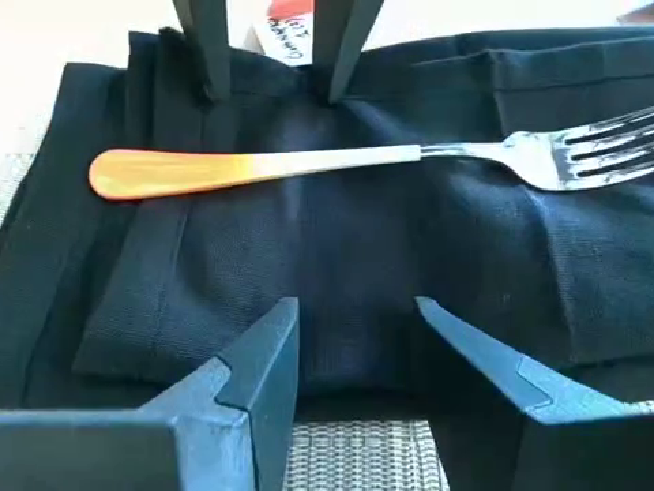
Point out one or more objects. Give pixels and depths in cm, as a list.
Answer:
- fork (429, 156): 13.1 cm

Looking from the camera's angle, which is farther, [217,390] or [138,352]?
[138,352]

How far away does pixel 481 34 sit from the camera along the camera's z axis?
0.500 feet

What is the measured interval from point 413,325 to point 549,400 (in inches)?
1.68

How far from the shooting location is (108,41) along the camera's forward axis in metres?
0.17

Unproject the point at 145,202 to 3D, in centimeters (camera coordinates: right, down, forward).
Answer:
(-5.3, -1.2, 12.7)

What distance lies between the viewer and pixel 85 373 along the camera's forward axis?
4.15 inches

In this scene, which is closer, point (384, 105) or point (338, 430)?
point (338, 430)

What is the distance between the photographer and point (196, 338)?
0.11 metres

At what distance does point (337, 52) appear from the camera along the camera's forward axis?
5.41 inches

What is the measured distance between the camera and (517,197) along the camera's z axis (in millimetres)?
120

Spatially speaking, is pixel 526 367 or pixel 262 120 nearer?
pixel 526 367

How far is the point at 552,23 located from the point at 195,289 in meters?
0.18

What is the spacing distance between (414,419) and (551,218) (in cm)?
6.2

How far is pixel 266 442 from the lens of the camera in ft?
0.22

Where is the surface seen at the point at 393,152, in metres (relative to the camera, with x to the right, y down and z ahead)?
(0.020, -0.028, 0.131)

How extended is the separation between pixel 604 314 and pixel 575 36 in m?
0.10

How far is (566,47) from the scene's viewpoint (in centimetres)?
14.4
